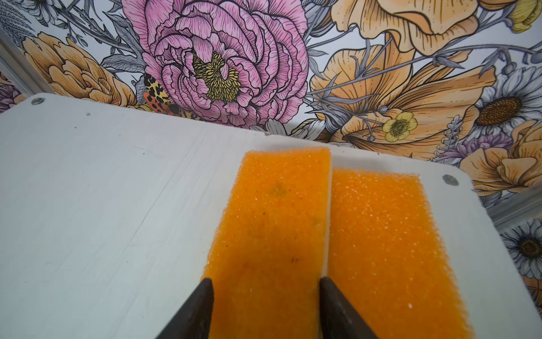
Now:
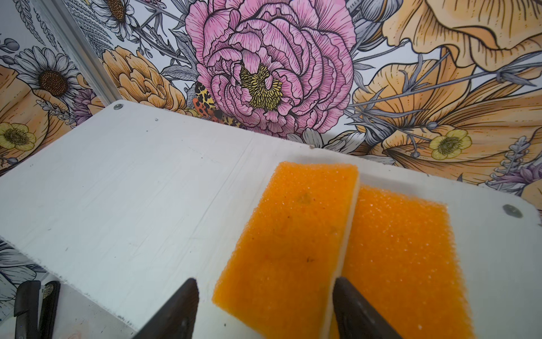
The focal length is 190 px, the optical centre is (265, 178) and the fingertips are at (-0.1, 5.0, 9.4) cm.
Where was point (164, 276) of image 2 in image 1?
[93, 295]
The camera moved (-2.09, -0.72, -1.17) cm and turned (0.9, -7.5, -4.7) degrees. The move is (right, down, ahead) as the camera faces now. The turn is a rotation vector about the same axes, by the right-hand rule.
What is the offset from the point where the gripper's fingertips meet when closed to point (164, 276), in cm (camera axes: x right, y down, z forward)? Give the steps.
In image 1: (93, 295)
Lens distortion: small
Without the rotation = (93, 295) rotated by (-0.9, 7.5, 4.7) degrees = (125, 275)
Shift in x = 125 - 164 = -39 px
Pixels from centre = 125 - 265 = -140 px
Depth = (focal length * move right - pixels from centre * move ahead) / shift = (190 * (-2.09) - (-140) * (-1.17)) / (-39) = (-397.1 - 163.8) / (-39) = -560.9 / (-39) = 14.4 cm
Right of the camera: about -7.7 cm
Down from the camera: about 6.9 cm
Offset = (right, down, depth) - fingertips = (-7.7, 6.9, 14.4) - (-0.1, 5.0, 9.4) = (-7.6, 1.9, 5.0) cm
Between the fingers? no
